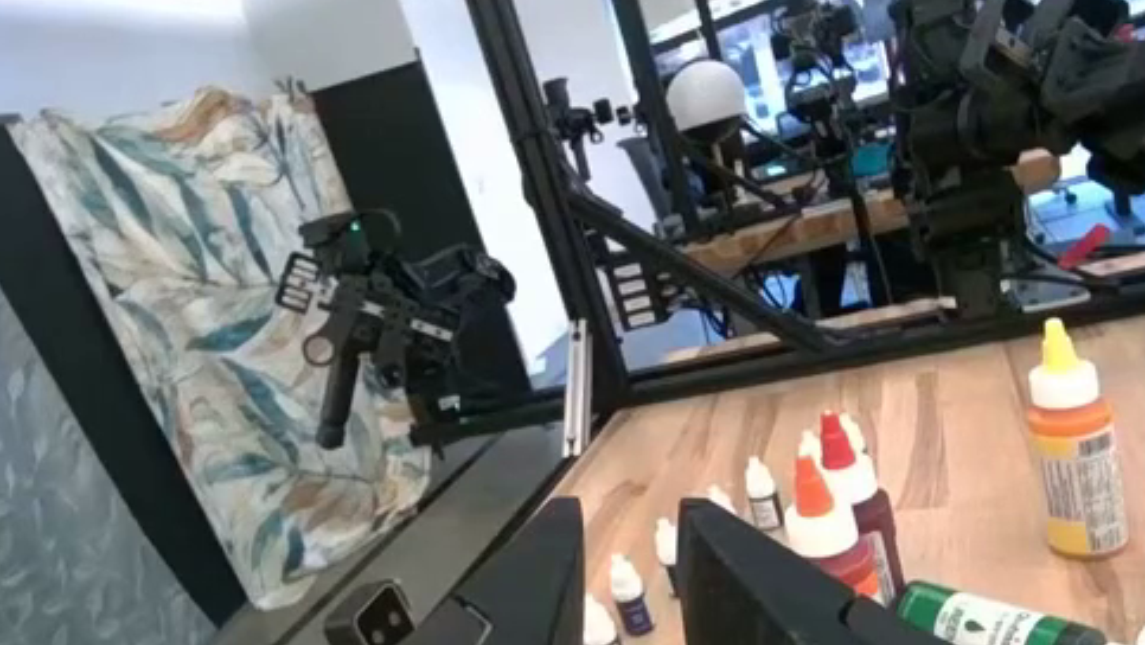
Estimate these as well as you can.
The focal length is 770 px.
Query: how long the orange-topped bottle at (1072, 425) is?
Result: Approx. 0.119 metres
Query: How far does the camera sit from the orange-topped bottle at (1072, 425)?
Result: Approx. 0.355 metres
